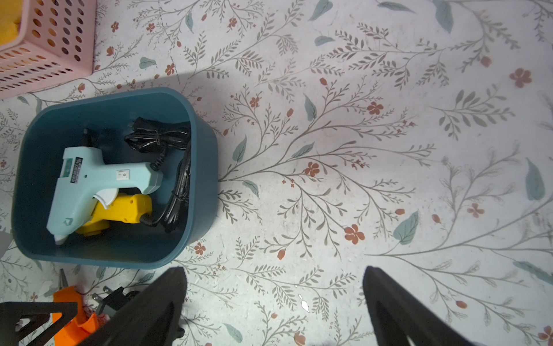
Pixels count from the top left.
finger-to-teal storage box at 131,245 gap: 22.1 centimeters.
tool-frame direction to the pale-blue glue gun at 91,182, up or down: Down.
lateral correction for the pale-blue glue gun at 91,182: Left.
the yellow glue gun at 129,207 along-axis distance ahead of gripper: 12.3 centimeters.
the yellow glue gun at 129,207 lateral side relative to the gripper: Left.
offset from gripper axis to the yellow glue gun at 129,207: Left 17.4 centimeters, down 5.3 centimeters.
